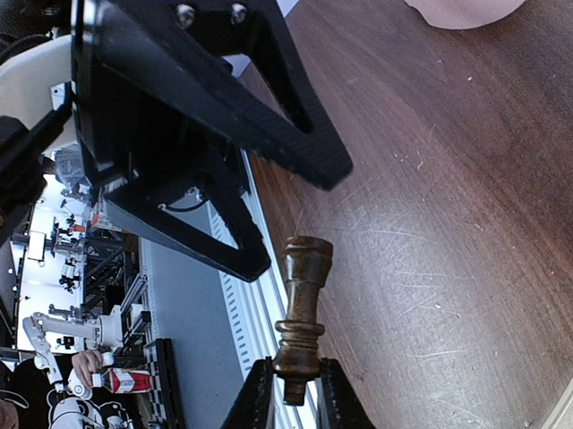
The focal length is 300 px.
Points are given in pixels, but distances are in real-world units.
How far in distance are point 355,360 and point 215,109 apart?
26.2 centimetres

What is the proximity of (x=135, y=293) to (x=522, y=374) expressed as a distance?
87.8cm

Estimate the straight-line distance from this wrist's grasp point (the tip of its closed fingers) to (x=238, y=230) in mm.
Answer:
66

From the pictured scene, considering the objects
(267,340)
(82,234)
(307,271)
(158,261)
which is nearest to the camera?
(307,271)

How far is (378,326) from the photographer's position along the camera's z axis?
0.814 feet

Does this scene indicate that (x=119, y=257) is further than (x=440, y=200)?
Yes

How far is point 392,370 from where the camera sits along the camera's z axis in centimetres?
22.7

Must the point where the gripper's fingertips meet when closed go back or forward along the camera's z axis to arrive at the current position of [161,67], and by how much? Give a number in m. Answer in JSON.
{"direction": "back", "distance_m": 0.029}

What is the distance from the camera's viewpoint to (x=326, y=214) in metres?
0.320

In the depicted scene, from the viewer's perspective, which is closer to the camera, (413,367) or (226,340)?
(413,367)

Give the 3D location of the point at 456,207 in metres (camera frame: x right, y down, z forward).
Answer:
(0.131, -0.003, 0.216)

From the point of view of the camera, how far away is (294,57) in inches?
3.52

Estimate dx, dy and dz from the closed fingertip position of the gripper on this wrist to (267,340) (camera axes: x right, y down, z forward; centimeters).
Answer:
(-3.1, 10.3, 26.0)

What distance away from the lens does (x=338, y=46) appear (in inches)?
13.77

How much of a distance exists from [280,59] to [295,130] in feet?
0.100

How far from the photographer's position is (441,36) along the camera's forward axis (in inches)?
9.48

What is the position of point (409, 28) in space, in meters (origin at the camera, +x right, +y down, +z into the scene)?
(0.129, -0.200, 0.271)

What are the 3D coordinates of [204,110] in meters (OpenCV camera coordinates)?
(-0.021, -0.025, 0.069)

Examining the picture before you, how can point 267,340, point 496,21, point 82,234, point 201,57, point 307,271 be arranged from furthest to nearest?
point 82,234
point 267,340
point 496,21
point 307,271
point 201,57

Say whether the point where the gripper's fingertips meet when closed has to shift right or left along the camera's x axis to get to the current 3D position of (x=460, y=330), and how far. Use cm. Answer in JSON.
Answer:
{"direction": "right", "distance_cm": 12.7}

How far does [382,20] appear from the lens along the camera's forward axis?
300mm

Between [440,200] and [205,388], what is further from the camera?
[205,388]

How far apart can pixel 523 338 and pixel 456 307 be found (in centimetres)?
5.9

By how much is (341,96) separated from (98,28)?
30.6 cm

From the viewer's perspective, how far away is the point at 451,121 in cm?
22.8

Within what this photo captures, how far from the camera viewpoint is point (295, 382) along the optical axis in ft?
0.268

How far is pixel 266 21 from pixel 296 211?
0.900ft
